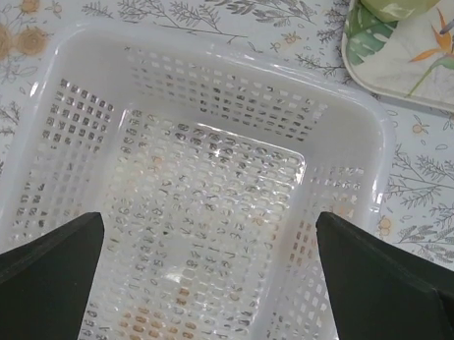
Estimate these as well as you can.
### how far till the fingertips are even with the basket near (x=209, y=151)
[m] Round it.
~0.18 m

